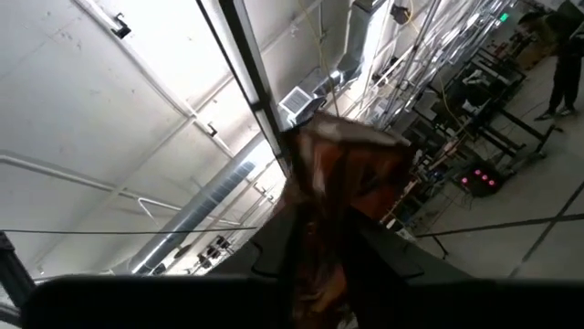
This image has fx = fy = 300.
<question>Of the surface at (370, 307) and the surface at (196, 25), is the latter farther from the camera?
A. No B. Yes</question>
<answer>B</answer>
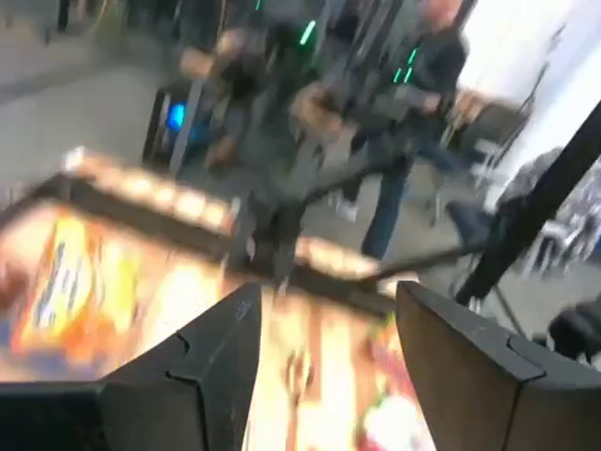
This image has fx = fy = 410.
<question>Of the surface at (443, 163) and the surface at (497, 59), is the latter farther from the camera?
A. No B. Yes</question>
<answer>B</answer>
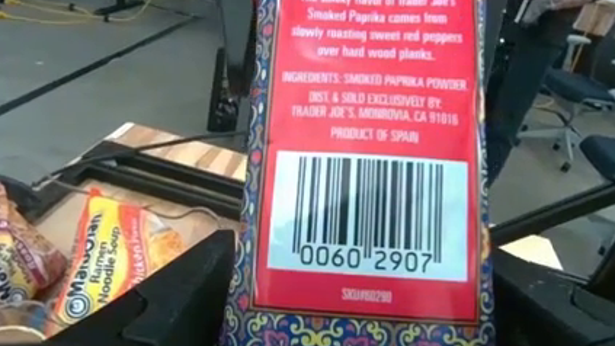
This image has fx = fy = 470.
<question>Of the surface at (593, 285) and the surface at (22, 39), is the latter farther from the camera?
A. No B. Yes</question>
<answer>B</answer>
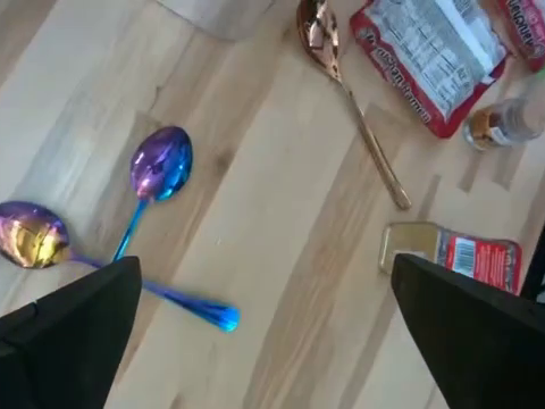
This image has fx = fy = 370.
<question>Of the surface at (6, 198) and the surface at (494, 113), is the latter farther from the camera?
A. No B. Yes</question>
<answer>B</answer>
